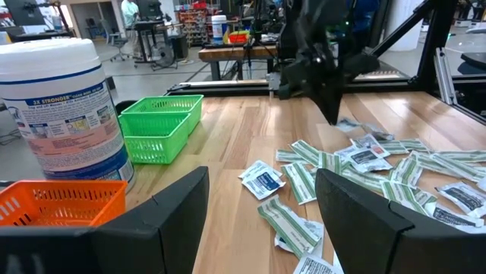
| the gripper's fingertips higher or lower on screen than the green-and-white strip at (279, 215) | Higher. |
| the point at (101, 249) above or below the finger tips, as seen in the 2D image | Below. |
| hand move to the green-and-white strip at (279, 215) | Right: 0.032 metres, down: 0.138 metres, forward: 0.159 metres. |
